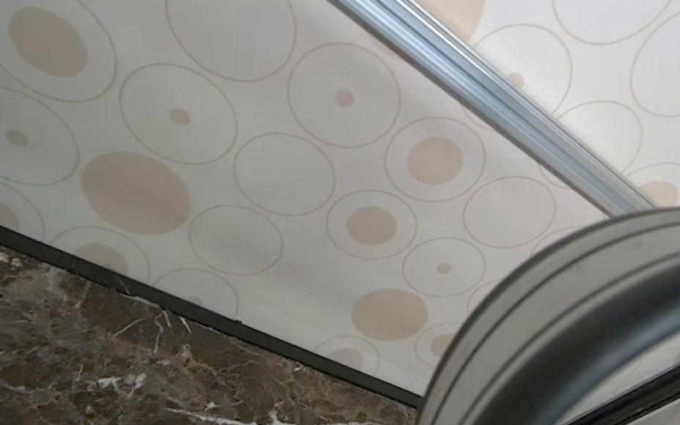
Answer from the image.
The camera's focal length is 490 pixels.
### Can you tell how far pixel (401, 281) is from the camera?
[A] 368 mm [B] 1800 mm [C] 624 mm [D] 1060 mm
C

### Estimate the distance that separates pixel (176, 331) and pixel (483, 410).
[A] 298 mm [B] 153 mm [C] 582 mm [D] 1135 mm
C

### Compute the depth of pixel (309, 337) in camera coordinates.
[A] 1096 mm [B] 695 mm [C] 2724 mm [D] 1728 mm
B

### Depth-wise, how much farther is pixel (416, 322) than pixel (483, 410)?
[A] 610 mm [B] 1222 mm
A

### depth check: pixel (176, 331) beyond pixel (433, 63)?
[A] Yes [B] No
A

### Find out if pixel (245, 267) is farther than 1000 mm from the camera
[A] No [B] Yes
A

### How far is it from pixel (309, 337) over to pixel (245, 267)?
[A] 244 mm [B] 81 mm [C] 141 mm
C

